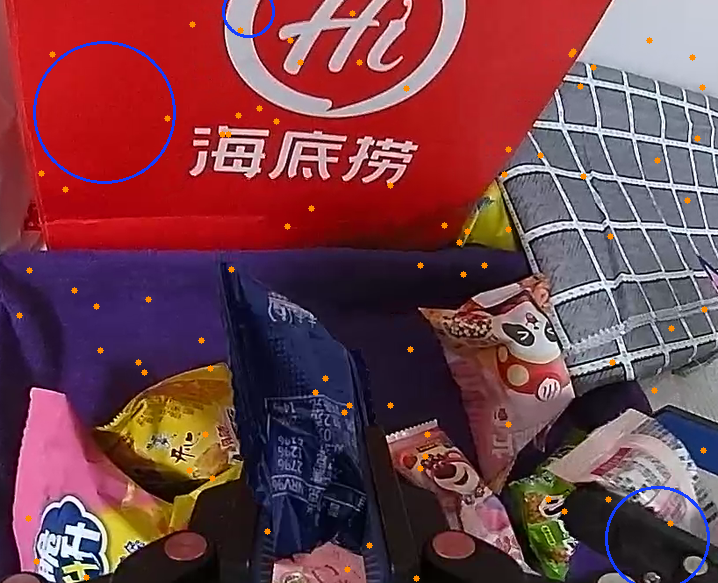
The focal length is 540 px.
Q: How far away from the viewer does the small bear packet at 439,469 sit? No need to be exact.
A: 23 centimeters.
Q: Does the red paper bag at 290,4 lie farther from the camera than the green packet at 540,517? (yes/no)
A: No.
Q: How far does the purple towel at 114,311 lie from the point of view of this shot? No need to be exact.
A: 23 centimeters.
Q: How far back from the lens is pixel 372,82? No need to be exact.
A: 19 centimeters.
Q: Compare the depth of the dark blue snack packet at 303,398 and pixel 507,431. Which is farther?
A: Pixel 507,431.
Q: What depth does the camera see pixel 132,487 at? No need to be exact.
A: 15 centimeters.
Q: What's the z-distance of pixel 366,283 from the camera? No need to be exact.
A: 27 centimeters.
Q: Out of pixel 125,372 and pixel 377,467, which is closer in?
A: Pixel 377,467.
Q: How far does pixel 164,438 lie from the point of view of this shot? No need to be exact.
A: 17 centimeters.
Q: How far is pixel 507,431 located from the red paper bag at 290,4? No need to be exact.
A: 20 centimeters.
